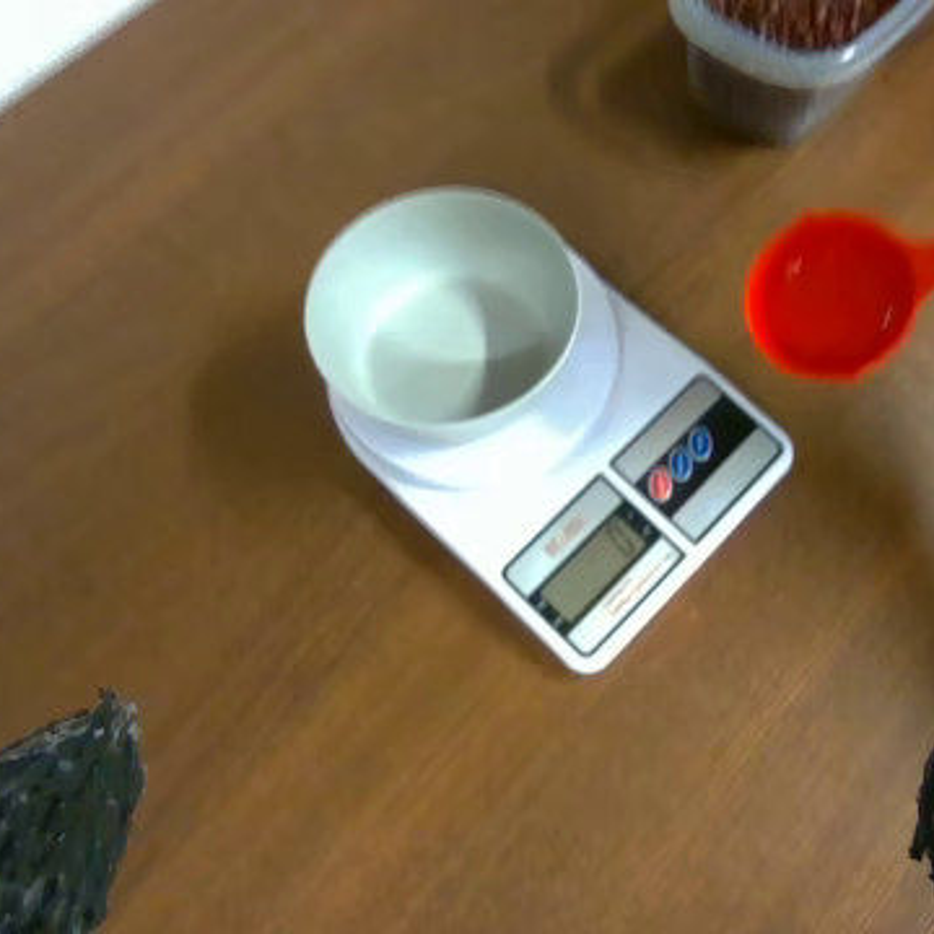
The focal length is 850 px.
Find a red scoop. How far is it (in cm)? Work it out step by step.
Pixel: (844, 281)
Opposite edges: (868, 369), (875, 222)
Size in the image = √((875 - 868)² + (369 - 222)²) = 147 px
Physical size ≈ 5.1 cm
Distance from the camera = focal length · physical size / size in the image = 850 · 5.1 / 147 = 29.5 cm
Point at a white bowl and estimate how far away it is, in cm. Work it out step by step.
Pixel: (447, 289)
Opposite edges: (328, 251), (560, 367)
Size in the image = √((560 - 328)² + (367 - 251)²) = 259 px
Physical size ≈ 11.6 cm
Distance from the camera = focal length · physical size / size in the image = 850 · 11.6 / 259 = 38.1 cm
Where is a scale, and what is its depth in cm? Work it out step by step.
Pixel: (585, 504)
Opposite edges: (452, 549), (665, 333)
Size in the image = √((665 - 452)² + (549 - 333)²) = 303 px
Physical size ≈ 15.0 cm
Distance from the camera = focal length · physical size / size in the image = 850 · 15.0 / 303 = 42.1 cm
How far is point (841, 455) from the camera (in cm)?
42.1
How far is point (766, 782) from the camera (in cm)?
36.5
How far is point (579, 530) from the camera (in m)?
0.389
